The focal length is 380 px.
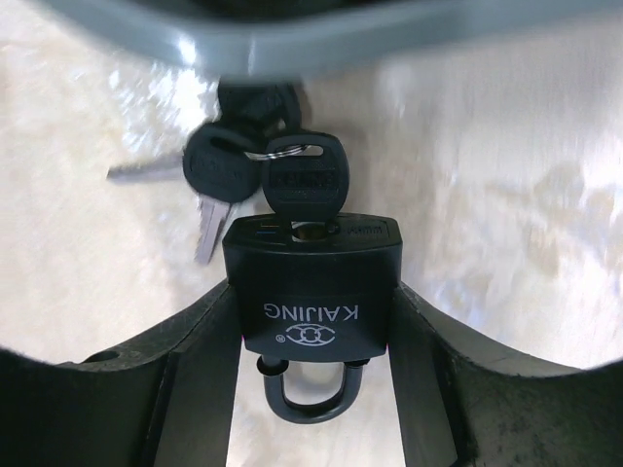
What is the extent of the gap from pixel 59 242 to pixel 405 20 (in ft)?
0.51

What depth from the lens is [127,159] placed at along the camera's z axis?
14.0 centimetres

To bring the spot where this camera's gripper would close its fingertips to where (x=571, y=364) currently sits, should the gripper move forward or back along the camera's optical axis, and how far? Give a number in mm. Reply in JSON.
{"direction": "forward", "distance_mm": 30}

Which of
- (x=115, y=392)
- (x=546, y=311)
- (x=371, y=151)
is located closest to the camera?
(x=115, y=392)

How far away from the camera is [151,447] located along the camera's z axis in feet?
0.22

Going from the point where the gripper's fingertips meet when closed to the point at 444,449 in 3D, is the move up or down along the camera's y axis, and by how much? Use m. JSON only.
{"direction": "down", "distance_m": 0.025}

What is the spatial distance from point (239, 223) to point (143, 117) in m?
0.05

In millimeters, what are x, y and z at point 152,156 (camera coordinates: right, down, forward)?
(-61, -31, 140)

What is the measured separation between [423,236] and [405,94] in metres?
0.05

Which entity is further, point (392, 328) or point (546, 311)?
point (546, 311)

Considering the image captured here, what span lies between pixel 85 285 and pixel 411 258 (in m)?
0.14

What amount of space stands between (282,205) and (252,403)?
0.12 meters

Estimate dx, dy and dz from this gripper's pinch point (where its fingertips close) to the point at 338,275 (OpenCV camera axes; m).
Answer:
(0.007, -0.007, -0.032)

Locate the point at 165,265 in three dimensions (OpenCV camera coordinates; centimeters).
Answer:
(-6.3, 1.1, 15.8)

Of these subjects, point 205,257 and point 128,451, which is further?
point 205,257

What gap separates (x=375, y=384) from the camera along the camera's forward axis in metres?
0.18

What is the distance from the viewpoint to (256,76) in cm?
7.0

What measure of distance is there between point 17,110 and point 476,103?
16.1cm

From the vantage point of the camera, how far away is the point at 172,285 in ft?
0.53

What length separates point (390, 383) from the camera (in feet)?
0.60

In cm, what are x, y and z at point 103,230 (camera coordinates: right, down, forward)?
(-8.6, -0.4, 15.2)

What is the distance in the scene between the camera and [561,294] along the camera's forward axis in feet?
0.54

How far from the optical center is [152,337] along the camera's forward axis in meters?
0.09

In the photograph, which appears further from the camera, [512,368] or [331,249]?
[331,249]

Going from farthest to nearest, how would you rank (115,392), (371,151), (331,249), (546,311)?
(546,311)
(371,151)
(331,249)
(115,392)

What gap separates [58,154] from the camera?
0.458ft

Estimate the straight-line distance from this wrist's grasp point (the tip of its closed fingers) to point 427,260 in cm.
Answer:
4.7
